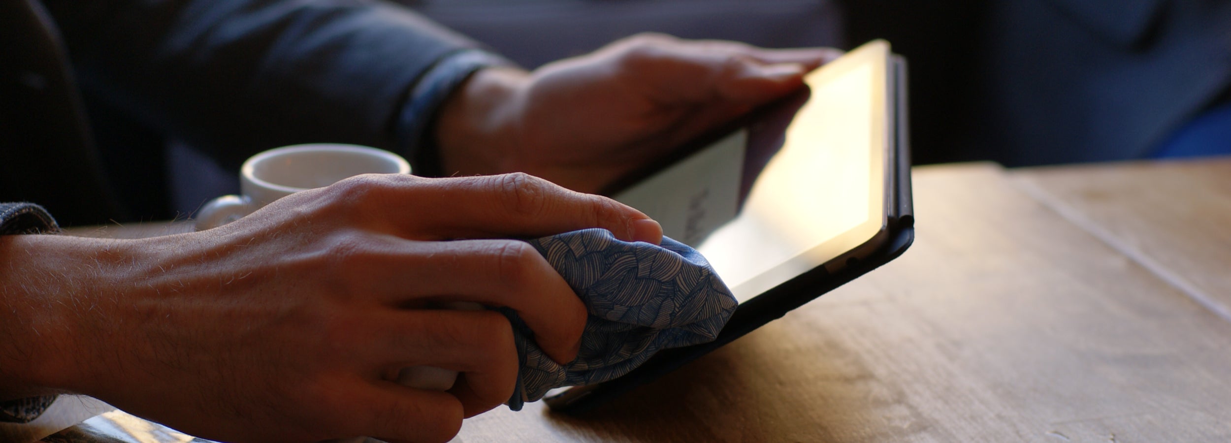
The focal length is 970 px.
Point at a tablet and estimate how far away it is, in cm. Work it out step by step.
Position in the image: (782, 200)
Edge pixels: (553, 406), (904, 85)
Size in the image = √((904 − 553)² + (406 − 85)²) = 476 px
Real size ≈ 21.3 cm
Distance from the camera = focal length × real size ÷ size in the image = 970 × 21.3 ÷ 476 = 43.4 cm
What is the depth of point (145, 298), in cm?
32.7
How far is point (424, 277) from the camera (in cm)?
30.7
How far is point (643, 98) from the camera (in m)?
0.61
